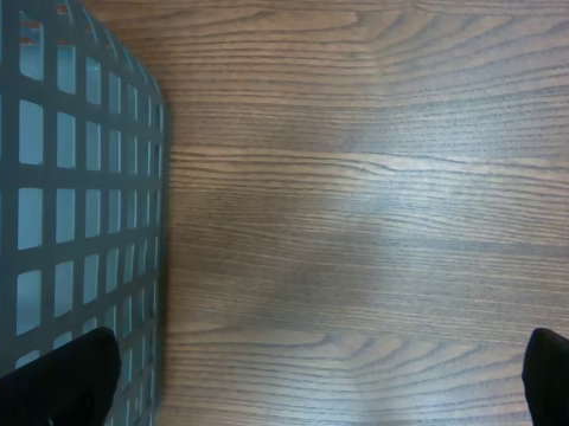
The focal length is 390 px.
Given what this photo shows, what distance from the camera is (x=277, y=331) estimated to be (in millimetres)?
357

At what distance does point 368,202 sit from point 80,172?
0.220m

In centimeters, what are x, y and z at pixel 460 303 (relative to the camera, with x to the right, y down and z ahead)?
(15.6, 8.0, 32.8)

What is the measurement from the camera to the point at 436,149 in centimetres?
32.6

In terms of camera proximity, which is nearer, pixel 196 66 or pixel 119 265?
pixel 119 265

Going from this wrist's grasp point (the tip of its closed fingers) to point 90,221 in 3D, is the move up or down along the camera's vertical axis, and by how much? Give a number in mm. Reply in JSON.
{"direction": "up", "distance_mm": 29}

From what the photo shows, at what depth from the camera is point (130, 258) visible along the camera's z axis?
11.69 inches

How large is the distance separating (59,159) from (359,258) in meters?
0.237

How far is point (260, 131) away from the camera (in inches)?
13.83

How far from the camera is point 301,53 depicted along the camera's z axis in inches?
13.45

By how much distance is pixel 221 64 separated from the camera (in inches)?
13.96

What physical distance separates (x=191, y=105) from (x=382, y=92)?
173mm

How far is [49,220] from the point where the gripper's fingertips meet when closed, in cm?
16.7

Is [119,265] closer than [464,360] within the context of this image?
Yes

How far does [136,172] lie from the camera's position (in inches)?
11.79

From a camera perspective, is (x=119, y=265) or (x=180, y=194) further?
(x=180, y=194)

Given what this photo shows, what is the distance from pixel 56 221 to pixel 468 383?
341mm

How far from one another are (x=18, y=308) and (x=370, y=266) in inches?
9.93

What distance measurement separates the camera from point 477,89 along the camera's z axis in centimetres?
31.8

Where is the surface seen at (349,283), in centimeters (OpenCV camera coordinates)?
(5.9, 6.4, 34.4)

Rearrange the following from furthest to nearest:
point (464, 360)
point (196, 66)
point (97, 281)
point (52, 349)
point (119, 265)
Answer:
point (196, 66), point (464, 360), point (119, 265), point (97, 281), point (52, 349)

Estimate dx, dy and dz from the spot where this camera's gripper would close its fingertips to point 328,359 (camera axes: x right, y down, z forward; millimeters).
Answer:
(35, 100, 255)

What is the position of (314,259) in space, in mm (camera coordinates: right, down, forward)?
(28, 42, 348)

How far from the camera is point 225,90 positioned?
0.355 m

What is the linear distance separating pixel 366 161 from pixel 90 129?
21.2 cm

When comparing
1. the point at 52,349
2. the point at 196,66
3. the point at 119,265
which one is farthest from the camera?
the point at 196,66

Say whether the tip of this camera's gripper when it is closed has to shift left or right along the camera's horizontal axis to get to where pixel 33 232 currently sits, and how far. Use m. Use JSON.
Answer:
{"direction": "left", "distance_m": 0.126}
